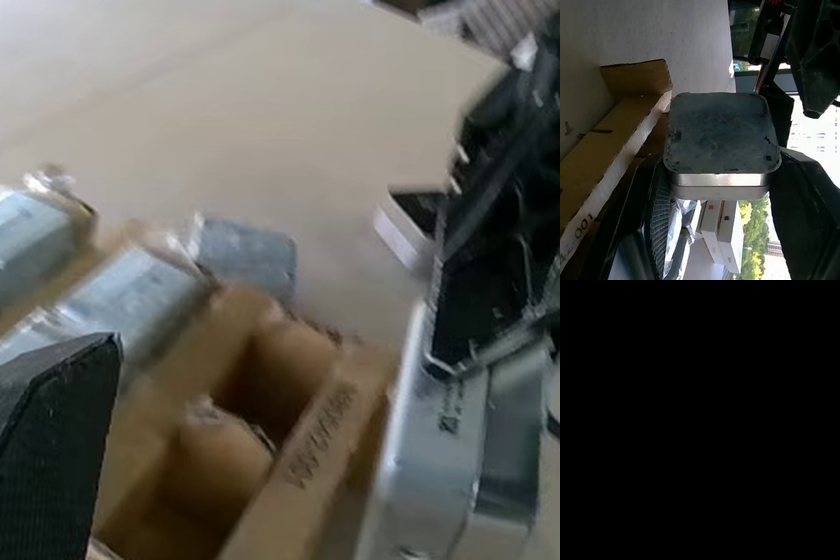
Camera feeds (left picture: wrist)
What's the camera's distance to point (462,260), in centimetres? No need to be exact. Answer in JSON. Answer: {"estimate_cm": 12}
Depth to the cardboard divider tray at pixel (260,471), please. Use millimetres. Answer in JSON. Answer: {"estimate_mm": 187}
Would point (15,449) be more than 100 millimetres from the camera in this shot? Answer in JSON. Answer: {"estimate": false}
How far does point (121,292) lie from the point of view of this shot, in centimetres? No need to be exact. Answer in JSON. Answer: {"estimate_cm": 21}
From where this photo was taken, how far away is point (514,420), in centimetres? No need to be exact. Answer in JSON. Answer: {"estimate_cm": 11}
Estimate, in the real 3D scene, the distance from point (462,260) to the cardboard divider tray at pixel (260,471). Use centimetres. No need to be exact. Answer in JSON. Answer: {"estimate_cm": 9}
